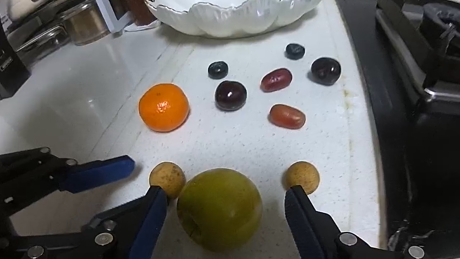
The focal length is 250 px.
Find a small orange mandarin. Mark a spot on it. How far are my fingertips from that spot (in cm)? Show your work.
Where the fingertips would meet: at (228, 190), depth ~ 12.9 cm
Small orange mandarin: at (164, 109), depth ~ 20.7 cm
Forward = object depth - fingertip depth = 20.7 - 12.9 = 7.8 cm
Right of the fingertips ~ -5.3 cm
Down from the fingertips ~ -4.7 cm
Distance = sqrt(forward**2 + right**2 + down**2) = sqrt(7.8**2 + (-5.3)**2 + (-4.7)**2) = 10.5 cm
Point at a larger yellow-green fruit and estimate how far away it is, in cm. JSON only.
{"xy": [218, 204], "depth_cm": 12.0}
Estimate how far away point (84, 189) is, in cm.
14.9
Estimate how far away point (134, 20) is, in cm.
48.1
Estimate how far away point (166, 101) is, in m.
0.21
